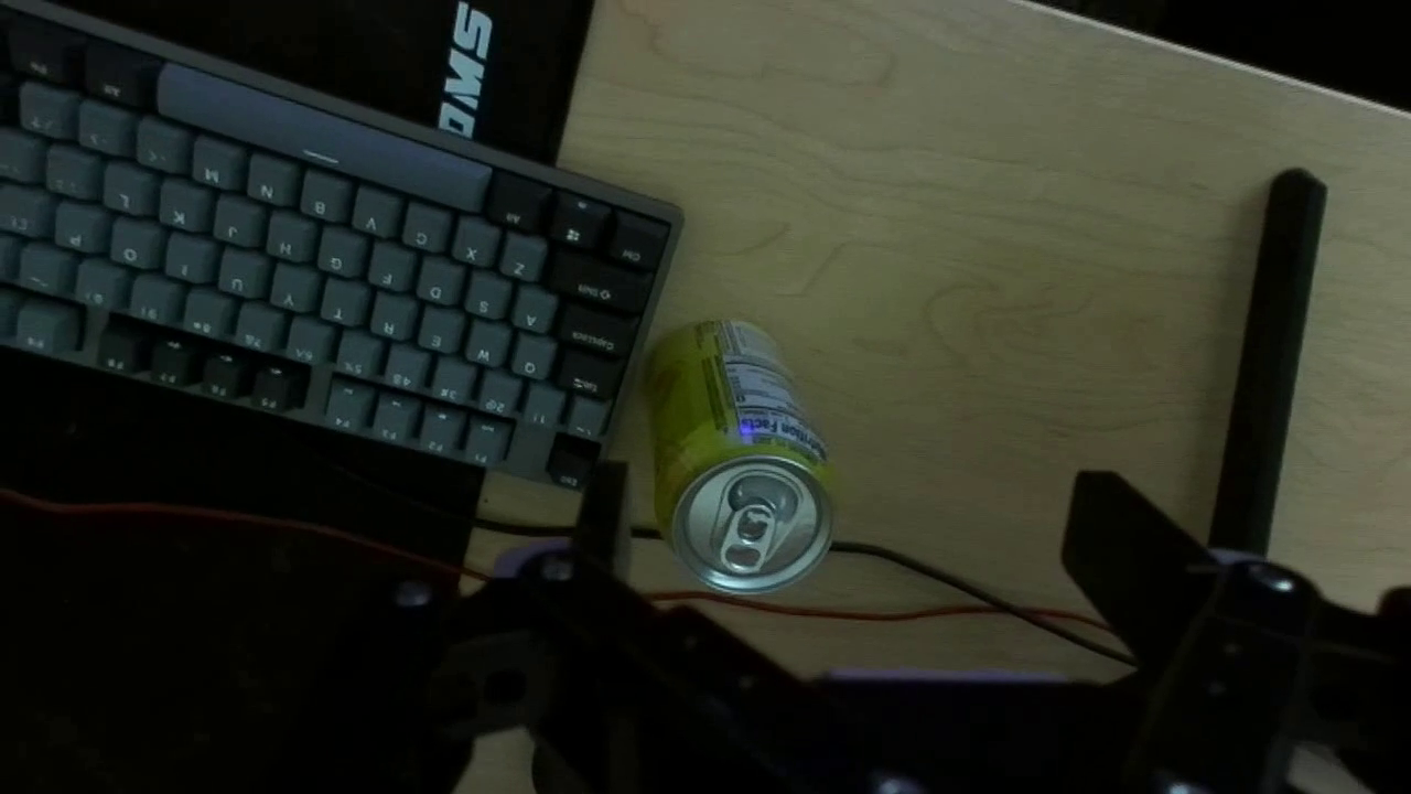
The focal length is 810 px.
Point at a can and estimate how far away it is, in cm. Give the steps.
Position in the image: (740, 441)
Opposite edges: (653, 463), (826, 449)
Apparent span = √((826 - 653)² + (463 - 449)²) = 174 px
Physical span ≈ 6.2 cm
Depth = focal length × physical span / apparent span = 810 × 6.2 / 174 = 28.9 cm
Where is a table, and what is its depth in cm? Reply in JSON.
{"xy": [936, 231], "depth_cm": 36.1}
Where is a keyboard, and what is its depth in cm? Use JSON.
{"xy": [330, 259], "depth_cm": 32.0}
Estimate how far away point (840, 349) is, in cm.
38.0
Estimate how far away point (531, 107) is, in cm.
33.2
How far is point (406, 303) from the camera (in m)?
0.330
